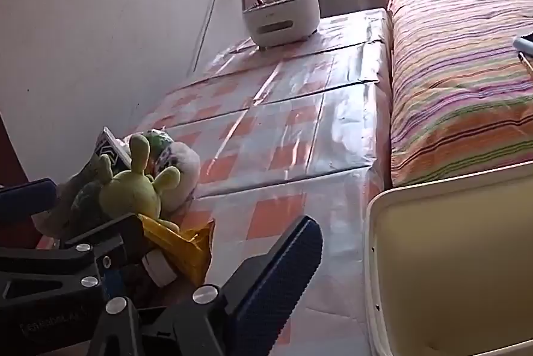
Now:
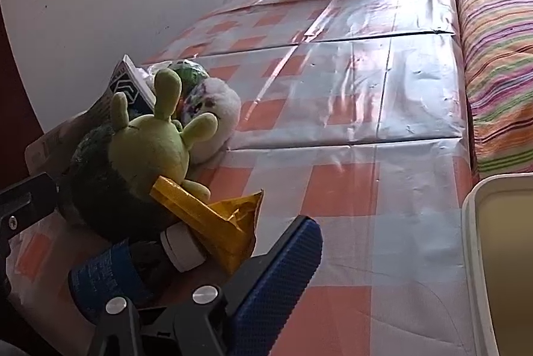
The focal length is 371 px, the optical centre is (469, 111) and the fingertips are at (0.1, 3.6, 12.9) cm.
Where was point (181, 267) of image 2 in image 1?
[159, 283]
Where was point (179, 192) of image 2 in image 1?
[154, 224]
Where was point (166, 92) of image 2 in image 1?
[139, 153]
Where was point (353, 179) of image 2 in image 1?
[286, 207]
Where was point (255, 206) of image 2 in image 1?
[210, 231]
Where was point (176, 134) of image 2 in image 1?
[149, 184]
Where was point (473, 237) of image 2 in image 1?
[368, 238]
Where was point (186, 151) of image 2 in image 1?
[157, 196]
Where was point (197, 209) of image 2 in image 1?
[167, 235]
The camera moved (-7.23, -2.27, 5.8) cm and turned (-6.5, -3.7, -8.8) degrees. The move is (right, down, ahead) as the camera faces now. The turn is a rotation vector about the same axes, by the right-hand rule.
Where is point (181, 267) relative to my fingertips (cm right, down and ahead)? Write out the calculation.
Same point in image 1: (159, 283)
Lens distortion: large, but it mostly cancels out here
Corrected for the turn = (159, 283) rotated by (6.5, 3.7, 8.8) degrees = (190, 185)
Parallax in y = 185 - 267 = -82 px
Pixels from centre = 185 - 111 = 74 px
Depth = (focal length × move down - pixels from centre × move ahead) / parallax = (371 × (-2.27) - 74 × 5.8) / (-82) = (-842.17 - 429.2) / (-82) = -1271.37 / (-82) = 15.5 cm
Right of the camera ≈ -17.1 cm
Down from the camera ≈ 9.3 cm
From the fingertips = (right, down, depth) - fingertips = (-17.1, 9.3, 15.5) - (0.1, 3.6, 12.9) = (-17.2, 5.7, 2.6) cm
Between the fingers? no
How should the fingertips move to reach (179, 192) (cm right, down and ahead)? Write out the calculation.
Same point in image 1: (154, 224)
Lens distortion: too large to triangulate
Depth ≈ 17.4 cm
Right of the camera ≈ -18.0 cm
Down from the camera ≈ 5.0 cm
From the fingertips = (right, down, depth) - fingertips = (-18.0, 5.0, 17.4) - (0.1, 3.6, 12.9) = (-18.1, 1.4, 4.5) cm
Between the fingers? no
